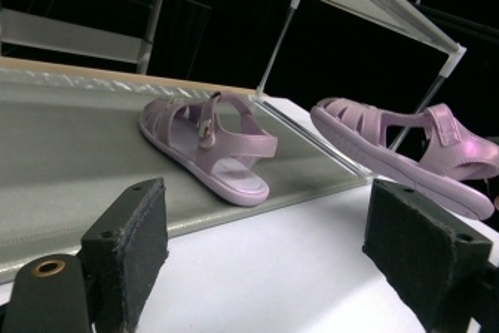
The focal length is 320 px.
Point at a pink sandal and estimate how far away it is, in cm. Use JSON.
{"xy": [219, 153], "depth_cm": 26.7}
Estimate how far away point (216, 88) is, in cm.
56.5
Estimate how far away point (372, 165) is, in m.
0.287
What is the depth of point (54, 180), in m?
0.231
